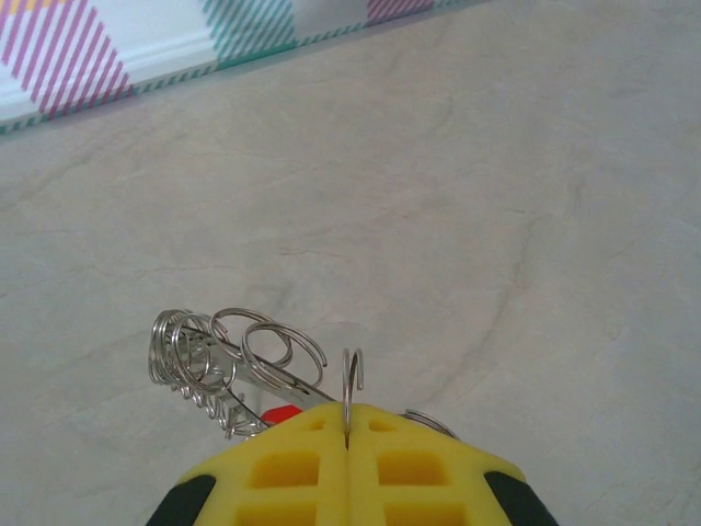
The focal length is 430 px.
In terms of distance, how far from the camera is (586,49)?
1.462ft

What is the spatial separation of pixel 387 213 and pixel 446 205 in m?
0.049

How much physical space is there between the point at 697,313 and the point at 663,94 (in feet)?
0.774

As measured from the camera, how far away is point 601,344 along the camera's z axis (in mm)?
291

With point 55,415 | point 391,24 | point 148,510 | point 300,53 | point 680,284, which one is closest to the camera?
point 148,510

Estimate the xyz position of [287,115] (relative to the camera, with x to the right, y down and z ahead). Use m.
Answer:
(-0.052, -0.137, 0.394)

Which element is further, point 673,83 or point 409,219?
point 673,83

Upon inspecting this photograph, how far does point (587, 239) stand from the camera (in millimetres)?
331

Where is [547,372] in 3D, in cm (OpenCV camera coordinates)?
(13.3, 7.1, 28.1)

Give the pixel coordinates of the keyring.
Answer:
(250,344)

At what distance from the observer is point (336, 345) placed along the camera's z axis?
0.289 metres

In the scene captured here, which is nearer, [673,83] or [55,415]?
[55,415]

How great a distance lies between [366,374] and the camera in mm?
280

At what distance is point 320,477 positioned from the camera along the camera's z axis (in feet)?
0.208

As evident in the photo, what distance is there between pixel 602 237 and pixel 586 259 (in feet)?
0.088

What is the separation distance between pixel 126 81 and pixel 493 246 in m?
0.376

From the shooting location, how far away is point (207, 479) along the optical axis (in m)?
0.062

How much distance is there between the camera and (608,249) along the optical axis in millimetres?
327
